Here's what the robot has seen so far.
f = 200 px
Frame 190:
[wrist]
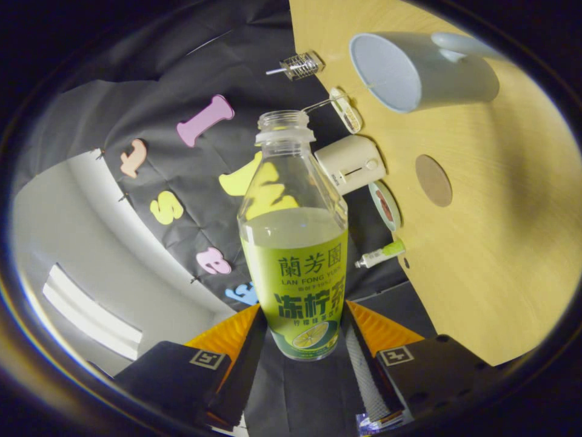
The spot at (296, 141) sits 91mm from the camera.
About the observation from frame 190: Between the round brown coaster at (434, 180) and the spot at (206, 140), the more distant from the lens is the spot at (206, 140).
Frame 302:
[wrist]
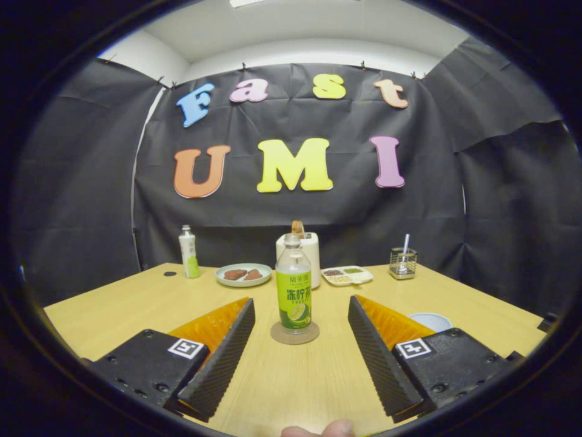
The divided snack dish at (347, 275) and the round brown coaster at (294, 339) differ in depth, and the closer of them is the round brown coaster.
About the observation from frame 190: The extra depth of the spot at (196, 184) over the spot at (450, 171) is 685mm.
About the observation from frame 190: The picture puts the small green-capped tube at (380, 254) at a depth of 644mm.
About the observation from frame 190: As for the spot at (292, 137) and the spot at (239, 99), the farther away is the spot at (239, 99).
